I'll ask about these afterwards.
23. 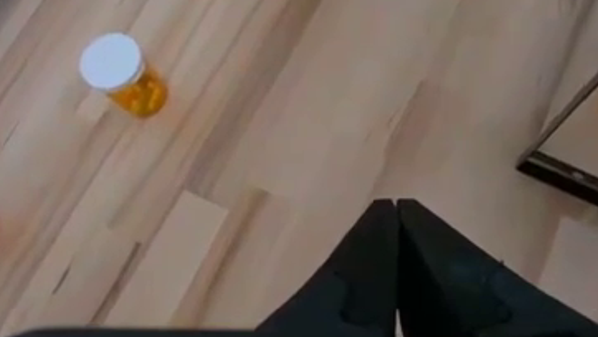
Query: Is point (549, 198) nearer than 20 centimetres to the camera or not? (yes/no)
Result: no
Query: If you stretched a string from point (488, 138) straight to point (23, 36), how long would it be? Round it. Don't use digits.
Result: forty-two centimetres
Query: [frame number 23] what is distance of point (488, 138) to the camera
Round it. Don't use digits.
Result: forty-two centimetres
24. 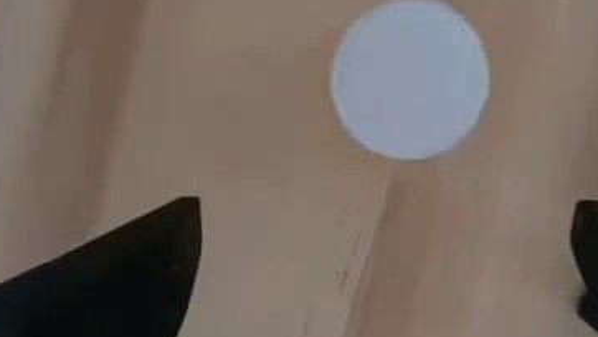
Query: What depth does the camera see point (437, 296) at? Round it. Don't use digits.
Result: twenty-two centimetres
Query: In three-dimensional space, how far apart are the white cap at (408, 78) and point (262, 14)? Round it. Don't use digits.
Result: eight centimetres
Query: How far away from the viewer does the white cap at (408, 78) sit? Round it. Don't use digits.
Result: fourteen centimetres
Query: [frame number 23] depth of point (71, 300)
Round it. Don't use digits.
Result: forty-two centimetres
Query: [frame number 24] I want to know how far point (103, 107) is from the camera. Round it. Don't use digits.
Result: twenty-one centimetres
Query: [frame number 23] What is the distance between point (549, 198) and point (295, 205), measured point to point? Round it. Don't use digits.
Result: twenty centimetres
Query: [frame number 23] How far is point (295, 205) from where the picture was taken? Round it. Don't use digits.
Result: forty-two centimetres
